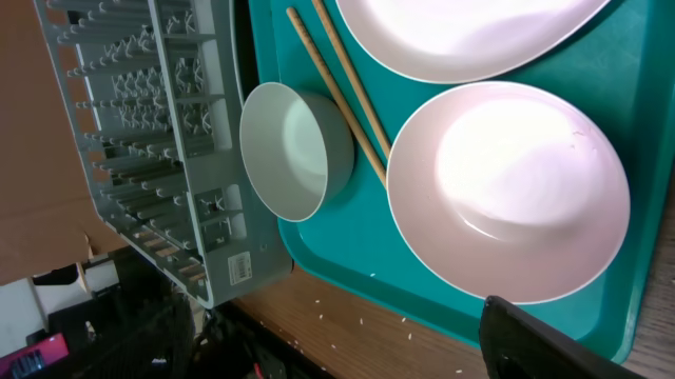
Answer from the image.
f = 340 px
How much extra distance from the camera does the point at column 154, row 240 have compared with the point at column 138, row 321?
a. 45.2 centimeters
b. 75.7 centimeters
a
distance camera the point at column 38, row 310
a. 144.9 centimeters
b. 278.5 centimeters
b
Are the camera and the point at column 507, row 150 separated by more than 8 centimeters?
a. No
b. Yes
b
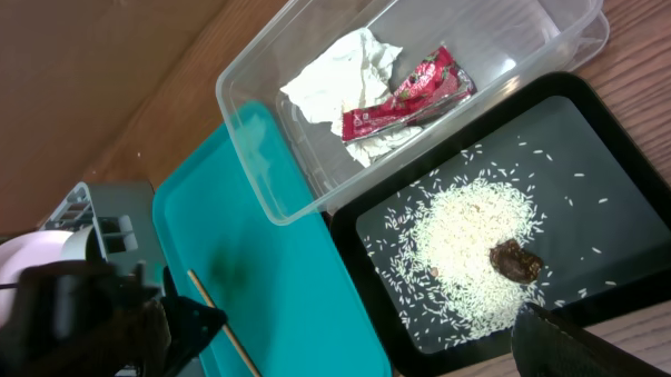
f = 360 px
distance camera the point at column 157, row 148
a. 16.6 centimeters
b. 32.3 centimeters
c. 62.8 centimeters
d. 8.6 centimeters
c
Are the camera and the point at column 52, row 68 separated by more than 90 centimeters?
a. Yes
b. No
b
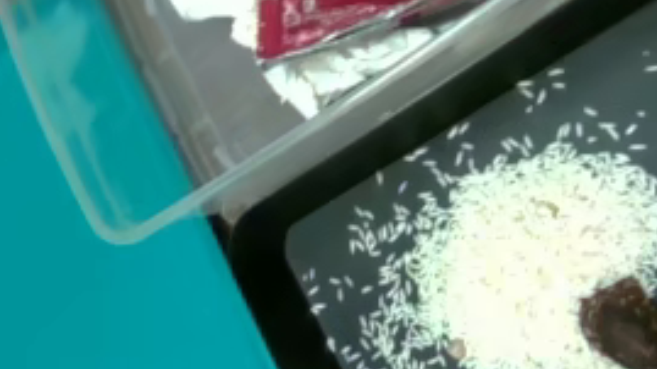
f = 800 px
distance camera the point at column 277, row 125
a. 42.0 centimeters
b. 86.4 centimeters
a
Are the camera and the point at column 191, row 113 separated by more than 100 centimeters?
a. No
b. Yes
a
